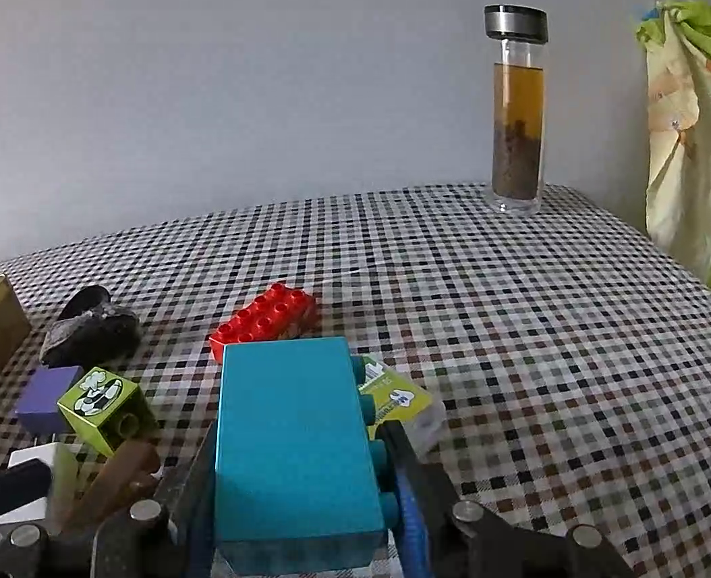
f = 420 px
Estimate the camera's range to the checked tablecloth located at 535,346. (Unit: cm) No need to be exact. 22 cm
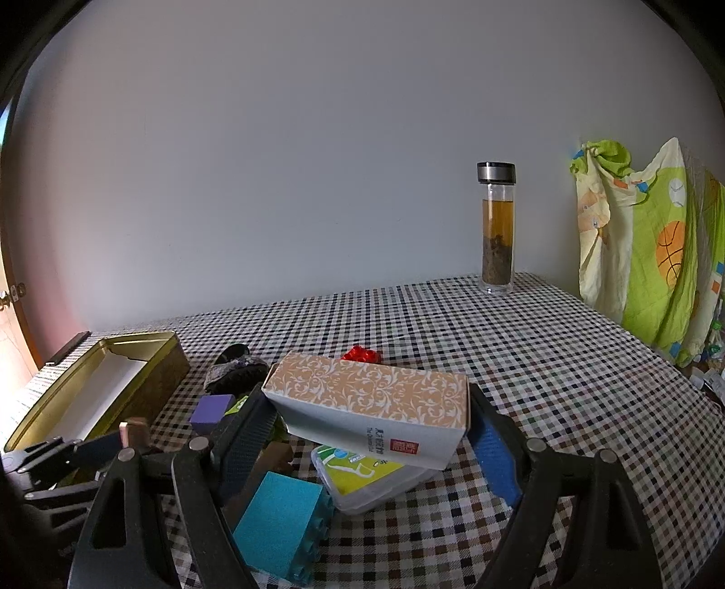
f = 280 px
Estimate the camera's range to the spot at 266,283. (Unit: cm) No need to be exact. 47 cm
